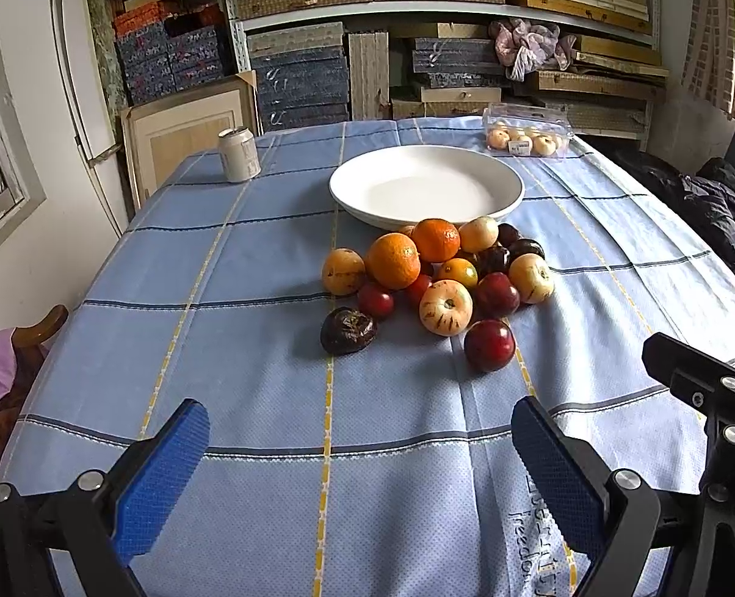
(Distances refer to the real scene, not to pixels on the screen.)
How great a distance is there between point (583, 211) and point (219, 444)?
51.9cm

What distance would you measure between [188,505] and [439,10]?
63.86 inches

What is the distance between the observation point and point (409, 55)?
4.449 ft

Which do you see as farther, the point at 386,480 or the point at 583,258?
the point at 583,258

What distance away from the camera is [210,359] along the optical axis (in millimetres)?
314

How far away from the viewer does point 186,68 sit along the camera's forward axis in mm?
1290

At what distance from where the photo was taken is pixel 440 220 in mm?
341

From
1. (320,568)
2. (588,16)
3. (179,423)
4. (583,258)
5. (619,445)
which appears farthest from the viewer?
(588,16)

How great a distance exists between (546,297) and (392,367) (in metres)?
0.167

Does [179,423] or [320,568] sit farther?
[320,568]

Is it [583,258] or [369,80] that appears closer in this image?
[583,258]

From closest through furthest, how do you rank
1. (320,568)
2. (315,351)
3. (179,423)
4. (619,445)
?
(179,423), (320,568), (619,445), (315,351)

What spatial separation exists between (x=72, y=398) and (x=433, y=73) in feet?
5.104

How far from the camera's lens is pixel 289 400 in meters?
0.279

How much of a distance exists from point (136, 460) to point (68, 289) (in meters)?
1.548

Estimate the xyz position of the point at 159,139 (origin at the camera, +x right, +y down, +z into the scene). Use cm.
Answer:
(-89.1, -68.1, 132.9)

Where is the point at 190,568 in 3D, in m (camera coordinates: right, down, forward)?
(-0.113, 0.175, 0.176)

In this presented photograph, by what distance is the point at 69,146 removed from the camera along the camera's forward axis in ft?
3.483

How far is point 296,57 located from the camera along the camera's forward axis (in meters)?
1.283

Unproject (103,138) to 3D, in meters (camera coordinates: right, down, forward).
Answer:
(-1.168, -0.705, 1.249)

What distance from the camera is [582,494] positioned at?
66 mm

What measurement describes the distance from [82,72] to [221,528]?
1753 millimetres

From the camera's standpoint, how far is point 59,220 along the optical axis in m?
1.062
